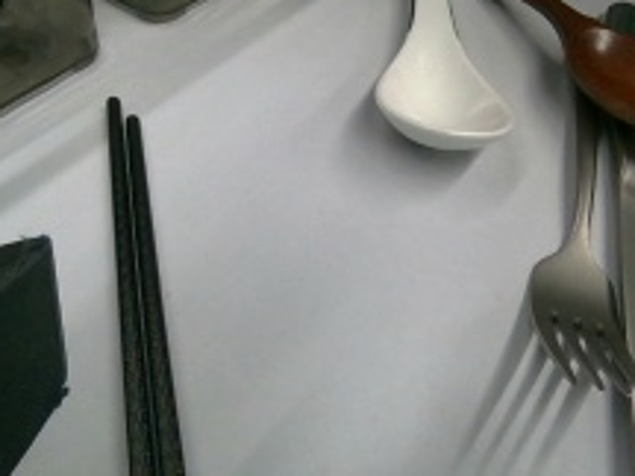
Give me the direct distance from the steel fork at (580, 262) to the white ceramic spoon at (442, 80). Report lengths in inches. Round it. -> 3 in.
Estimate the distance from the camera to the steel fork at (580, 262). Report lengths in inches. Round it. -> 7 in.
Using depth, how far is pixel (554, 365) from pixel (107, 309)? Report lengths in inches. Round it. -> 4 in.
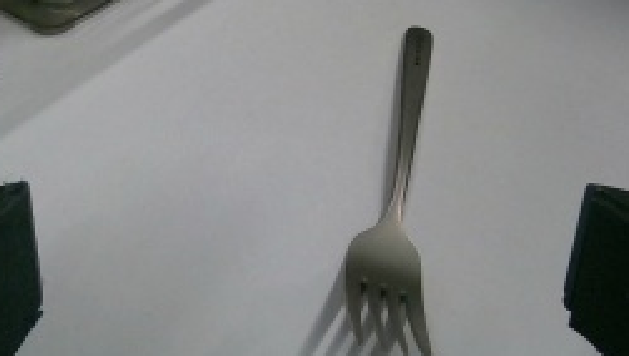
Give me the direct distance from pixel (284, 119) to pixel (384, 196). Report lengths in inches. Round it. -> 2 in.
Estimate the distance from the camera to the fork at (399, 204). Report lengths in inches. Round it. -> 7 in.
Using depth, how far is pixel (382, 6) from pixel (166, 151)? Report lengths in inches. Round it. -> 6 in.
